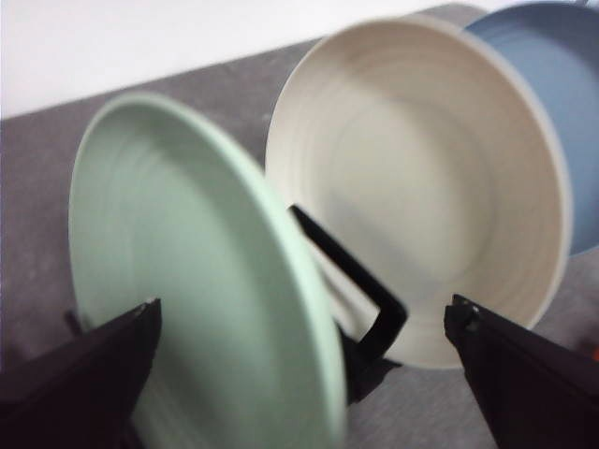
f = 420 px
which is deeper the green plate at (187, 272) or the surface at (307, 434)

the green plate at (187, 272)

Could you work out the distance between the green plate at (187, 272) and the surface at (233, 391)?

6.0 centimeters

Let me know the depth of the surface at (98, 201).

23.5 centimeters

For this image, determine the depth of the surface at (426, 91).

23.1 centimeters

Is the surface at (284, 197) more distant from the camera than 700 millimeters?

no

